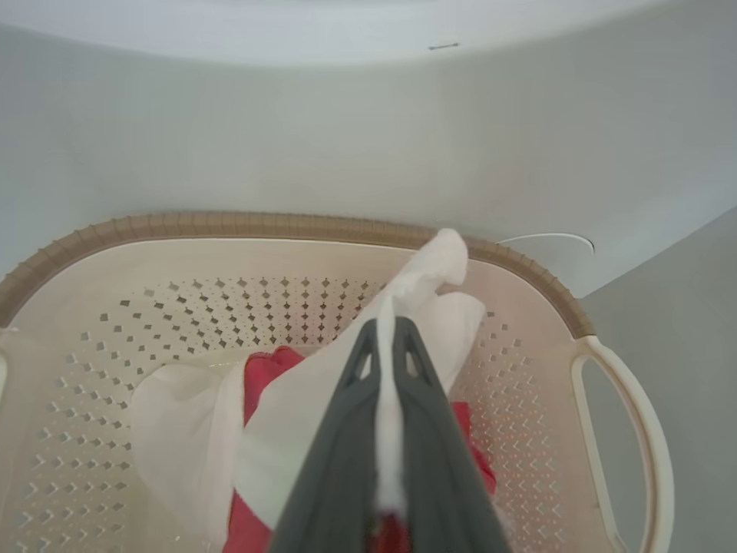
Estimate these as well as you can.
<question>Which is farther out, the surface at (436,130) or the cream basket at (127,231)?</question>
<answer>It would be the cream basket at (127,231).</answer>
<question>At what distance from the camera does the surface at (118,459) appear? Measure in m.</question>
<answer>The depth is 0.243 m.</answer>
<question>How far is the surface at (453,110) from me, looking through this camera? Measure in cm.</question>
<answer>Maybe 15.5 cm.</answer>
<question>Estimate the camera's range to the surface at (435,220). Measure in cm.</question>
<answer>About 23.1 cm.</answer>
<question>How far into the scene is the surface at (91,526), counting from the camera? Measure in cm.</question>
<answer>Looks like 22.0 cm.</answer>
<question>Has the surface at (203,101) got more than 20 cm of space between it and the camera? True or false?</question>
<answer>False</answer>
